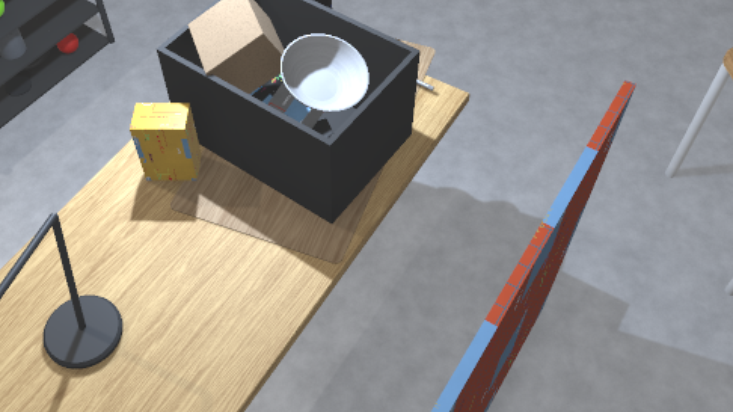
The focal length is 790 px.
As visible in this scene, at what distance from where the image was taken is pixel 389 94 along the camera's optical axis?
1.345 meters

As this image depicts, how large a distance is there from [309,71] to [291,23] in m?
0.162

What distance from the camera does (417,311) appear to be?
2.043 m

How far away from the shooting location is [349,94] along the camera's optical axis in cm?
138.8

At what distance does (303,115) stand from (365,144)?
147mm

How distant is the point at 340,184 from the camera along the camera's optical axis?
1356mm

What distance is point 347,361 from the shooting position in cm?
195.8

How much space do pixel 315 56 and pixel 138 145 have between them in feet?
1.166

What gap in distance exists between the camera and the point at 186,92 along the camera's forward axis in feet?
4.608

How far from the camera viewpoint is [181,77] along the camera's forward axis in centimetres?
137.5

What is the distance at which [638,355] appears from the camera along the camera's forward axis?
1.992m

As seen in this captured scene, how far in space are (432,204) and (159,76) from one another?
98.9cm

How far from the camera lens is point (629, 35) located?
265.0 centimetres

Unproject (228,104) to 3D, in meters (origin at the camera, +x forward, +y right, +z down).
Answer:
(1.342, -0.238, -0.174)

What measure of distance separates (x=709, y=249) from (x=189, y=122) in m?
1.471

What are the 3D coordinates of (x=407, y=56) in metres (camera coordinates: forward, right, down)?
(1.356, 0.070, -0.255)

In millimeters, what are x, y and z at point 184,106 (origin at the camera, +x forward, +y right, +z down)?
(1379, -323, -177)
